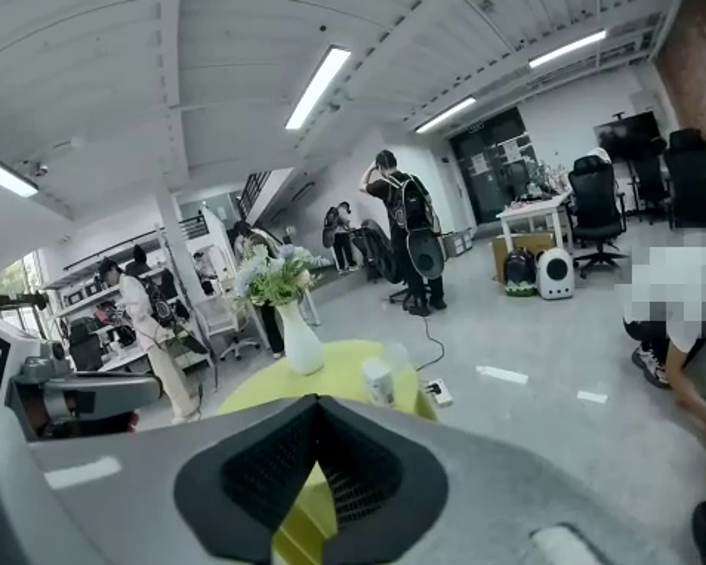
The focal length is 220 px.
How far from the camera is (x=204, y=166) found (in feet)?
9.264

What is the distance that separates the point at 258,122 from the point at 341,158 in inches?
88.69

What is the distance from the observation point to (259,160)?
10.876ft

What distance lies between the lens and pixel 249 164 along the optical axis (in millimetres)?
3226

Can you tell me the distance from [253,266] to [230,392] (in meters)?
1.918

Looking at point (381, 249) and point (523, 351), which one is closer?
point (523, 351)

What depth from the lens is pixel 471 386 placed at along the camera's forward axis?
1152 millimetres

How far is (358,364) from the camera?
54.7 centimetres

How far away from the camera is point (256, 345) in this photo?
278.0 centimetres

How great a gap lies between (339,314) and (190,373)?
7.228 feet

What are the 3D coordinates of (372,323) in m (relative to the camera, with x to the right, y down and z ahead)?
(0.216, 0.446, 2.463)

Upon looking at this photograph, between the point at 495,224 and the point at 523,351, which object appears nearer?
the point at 523,351

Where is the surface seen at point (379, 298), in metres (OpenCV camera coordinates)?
(0.386, 0.222, 3.248)

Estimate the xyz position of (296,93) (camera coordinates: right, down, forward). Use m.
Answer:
(-0.593, -2.272, 2.188)

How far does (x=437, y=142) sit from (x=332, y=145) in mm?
2312

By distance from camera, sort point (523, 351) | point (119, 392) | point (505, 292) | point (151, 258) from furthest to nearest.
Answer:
point (151, 258) → point (505, 292) → point (523, 351) → point (119, 392)

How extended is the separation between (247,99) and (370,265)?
10.967 feet

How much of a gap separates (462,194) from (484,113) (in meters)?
1.750

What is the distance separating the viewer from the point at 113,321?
1.752 metres

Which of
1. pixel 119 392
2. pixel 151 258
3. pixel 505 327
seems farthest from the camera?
pixel 151 258

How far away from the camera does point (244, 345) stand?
2.854 meters

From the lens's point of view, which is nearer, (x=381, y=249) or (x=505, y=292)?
(x=505, y=292)

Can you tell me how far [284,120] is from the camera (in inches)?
105.07
